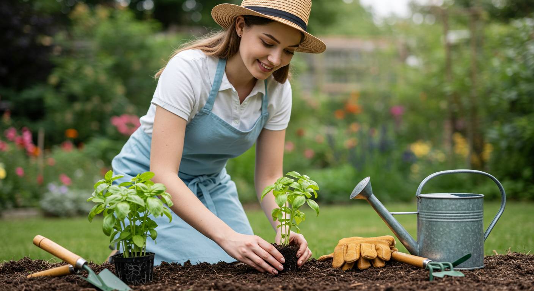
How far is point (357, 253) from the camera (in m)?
2.115
